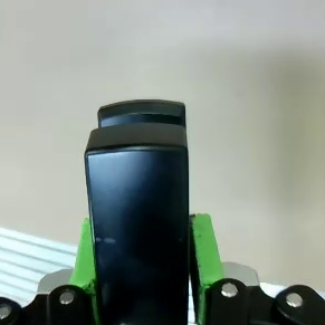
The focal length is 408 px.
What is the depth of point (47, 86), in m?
0.364
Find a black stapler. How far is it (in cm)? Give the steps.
Pixel: (137, 191)
Opposite edges: (93, 247), (187, 241)
Size in pixels = sqrt((187 - 93)^2 + (247 - 241)^2) = 94 px
Physical size ≈ 2.7 cm
Depth = focal length * physical size / size in pixels = 408 * 2.7 / 94 = 11.7 cm
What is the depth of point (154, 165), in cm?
10.9
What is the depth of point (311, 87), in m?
0.275
